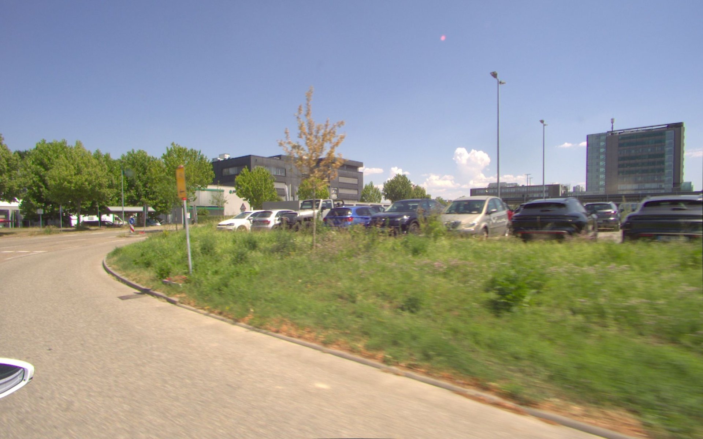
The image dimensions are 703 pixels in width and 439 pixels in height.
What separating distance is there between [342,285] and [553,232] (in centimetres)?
608

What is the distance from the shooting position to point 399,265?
8119 mm

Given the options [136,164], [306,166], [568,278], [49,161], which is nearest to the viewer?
[568,278]

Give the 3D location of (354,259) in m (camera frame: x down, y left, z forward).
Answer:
(0.78, -0.07, 8.79)

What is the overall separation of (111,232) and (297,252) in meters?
35.5

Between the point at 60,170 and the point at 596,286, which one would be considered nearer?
the point at 596,286

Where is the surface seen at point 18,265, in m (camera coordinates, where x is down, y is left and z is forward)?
(1.40, 12.28, 13.24)

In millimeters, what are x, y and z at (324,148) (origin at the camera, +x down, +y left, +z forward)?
(-2085, 761, 10029)

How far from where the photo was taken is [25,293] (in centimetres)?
782

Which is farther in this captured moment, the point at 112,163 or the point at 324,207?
the point at 112,163

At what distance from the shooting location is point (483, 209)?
11.8 metres

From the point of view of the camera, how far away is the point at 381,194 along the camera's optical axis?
261 feet

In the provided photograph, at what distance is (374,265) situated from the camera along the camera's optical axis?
7340 mm

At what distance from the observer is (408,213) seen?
1354 centimetres

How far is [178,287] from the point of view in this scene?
7.51 metres

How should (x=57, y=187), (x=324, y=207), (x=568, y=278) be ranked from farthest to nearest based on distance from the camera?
(x=57, y=187), (x=324, y=207), (x=568, y=278)

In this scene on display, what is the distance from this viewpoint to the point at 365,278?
698cm

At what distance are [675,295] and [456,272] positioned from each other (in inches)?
128

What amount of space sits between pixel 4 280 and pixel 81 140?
125 feet

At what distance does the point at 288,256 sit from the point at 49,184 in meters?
50.5

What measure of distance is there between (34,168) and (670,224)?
4941 cm

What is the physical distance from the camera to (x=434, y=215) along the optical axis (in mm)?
11410

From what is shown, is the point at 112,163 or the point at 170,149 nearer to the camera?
the point at 170,149
